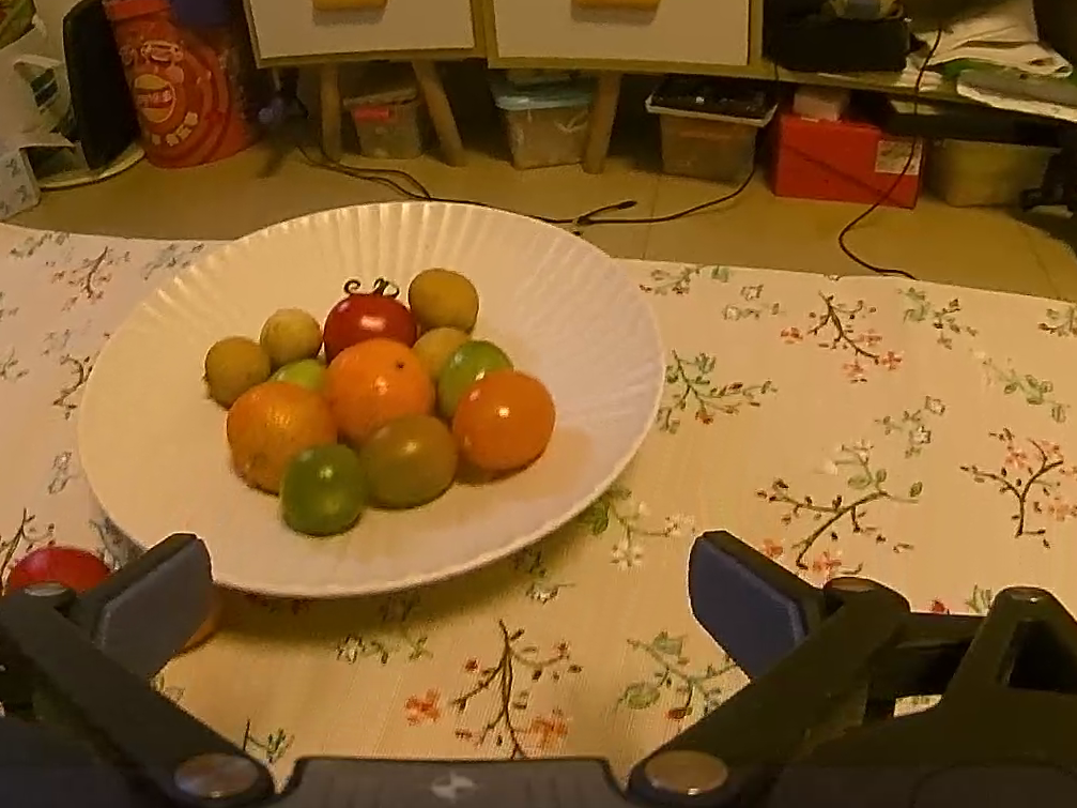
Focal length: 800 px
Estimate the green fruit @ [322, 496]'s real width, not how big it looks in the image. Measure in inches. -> Looks like 1.0 inches.
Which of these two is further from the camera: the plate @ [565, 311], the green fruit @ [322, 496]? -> The plate is further away.
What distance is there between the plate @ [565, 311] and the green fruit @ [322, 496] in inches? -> My estimate is 4.9 inches.
